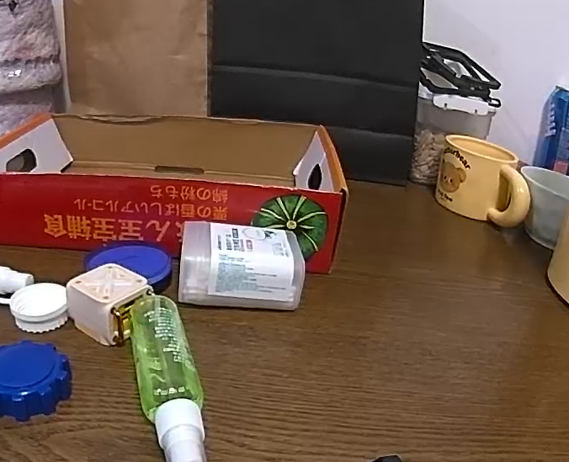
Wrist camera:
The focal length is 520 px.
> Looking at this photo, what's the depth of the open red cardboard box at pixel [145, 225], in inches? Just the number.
15.4
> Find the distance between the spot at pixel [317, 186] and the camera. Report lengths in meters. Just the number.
0.483
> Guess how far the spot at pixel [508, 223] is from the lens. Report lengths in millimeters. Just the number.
549
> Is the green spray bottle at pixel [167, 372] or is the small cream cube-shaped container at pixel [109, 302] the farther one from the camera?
small cream cube-shaped container
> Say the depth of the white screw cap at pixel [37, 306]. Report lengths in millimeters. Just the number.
299
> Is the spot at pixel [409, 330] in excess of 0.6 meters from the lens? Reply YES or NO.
NO
